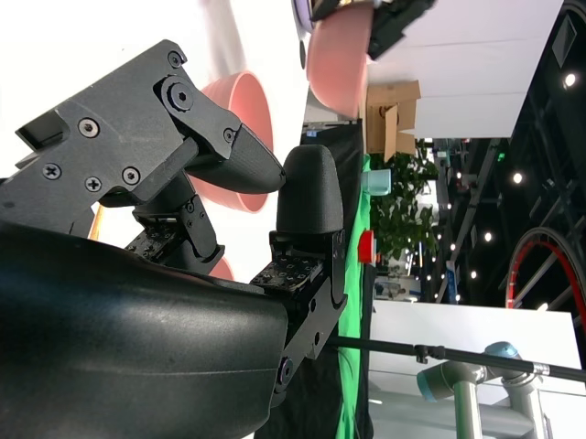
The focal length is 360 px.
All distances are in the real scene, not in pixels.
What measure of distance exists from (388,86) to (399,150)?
1.339 feet

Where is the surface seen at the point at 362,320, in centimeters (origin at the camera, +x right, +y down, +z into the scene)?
(22.6, 33.6, 122.6)

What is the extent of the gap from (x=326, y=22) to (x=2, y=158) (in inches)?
12.08

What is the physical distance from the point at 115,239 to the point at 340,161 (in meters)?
0.947

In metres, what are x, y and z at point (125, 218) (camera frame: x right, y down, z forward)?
(-0.112, -0.002, 0.237)

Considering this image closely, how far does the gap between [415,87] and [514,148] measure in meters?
2.932

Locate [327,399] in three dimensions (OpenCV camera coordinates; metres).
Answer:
(0.071, 0.399, 0.806)

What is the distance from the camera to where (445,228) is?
15.601 ft

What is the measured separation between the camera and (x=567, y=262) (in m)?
3.510

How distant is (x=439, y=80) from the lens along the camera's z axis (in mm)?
2205

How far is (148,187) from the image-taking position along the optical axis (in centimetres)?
8.1

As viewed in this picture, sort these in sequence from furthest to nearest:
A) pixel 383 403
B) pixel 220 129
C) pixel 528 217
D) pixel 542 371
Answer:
pixel 528 217 → pixel 383 403 → pixel 542 371 → pixel 220 129

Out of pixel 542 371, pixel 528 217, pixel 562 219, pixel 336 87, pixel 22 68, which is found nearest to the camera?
pixel 22 68

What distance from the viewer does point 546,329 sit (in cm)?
171.5

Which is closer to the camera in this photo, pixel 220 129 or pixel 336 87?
pixel 220 129

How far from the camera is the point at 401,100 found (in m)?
2.129

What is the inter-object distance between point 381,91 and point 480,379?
1.617 metres

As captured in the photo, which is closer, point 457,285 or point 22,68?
point 22,68

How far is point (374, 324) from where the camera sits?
1829 mm

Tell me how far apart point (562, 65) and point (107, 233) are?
4716 mm

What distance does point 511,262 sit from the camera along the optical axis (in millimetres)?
4543

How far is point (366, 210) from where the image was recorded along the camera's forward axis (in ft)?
3.919

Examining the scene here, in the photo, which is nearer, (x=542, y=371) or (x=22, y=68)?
(x=22, y=68)
